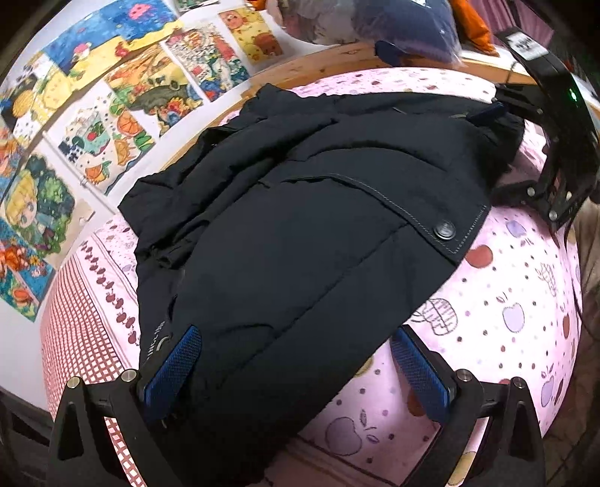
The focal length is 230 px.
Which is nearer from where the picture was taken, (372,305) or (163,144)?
(372,305)

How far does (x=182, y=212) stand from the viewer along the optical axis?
299 millimetres

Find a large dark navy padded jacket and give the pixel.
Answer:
(300,210)

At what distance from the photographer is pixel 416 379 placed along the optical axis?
8.0 centimetres

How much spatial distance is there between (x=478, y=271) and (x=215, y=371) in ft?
0.546

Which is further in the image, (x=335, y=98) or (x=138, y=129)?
(x=138, y=129)

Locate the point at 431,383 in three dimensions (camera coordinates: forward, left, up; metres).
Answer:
(0.067, -0.049, -0.045)

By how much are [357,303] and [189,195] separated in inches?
11.56

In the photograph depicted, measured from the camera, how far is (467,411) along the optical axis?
1.73 inches

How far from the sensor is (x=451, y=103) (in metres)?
0.210

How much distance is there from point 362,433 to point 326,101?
496 millimetres

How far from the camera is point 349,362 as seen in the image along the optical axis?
100 mm

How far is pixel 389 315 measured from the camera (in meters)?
0.106

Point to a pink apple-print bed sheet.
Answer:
(506,299)

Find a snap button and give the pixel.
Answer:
(443,228)

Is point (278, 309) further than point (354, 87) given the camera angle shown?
No

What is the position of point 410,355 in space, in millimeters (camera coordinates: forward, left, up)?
(86, -49, -41)

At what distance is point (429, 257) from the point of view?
11.1cm

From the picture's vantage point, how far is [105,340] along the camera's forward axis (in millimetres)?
218
